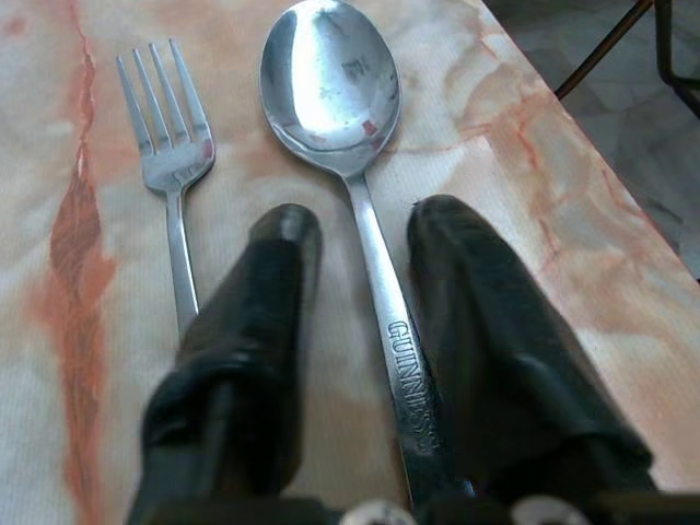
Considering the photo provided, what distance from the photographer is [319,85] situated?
0.416 ft

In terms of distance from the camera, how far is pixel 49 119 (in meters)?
0.16

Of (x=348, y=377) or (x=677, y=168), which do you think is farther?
(x=677, y=168)

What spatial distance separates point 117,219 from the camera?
13.2 cm

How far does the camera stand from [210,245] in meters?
0.12

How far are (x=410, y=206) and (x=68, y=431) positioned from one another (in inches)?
3.89

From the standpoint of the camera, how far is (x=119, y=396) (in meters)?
0.10

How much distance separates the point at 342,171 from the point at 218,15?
107 millimetres

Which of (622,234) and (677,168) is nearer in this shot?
(622,234)

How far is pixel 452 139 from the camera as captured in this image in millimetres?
127

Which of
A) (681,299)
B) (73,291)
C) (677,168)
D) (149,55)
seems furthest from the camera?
(677,168)

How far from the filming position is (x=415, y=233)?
0.362ft

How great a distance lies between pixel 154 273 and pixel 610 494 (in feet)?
0.36

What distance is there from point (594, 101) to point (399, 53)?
1078 mm

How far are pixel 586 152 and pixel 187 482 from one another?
12.0 centimetres

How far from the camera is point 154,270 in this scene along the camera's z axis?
0.394 ft

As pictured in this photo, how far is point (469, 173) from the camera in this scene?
120 millimetres

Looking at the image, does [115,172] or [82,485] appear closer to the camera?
[82,485]

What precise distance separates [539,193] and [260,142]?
83 millimetres

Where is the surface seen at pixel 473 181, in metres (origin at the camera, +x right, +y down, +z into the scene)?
(0.034, -0.021, 0.119)

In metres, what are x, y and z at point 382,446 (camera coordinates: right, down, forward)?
(0.007, 0.038, 0.088)

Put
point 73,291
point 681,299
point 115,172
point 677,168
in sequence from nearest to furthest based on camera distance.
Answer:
point 681,299, point 73,291, point 115,172, point 677,168

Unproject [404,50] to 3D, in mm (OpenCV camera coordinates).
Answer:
(20, -71, 150)
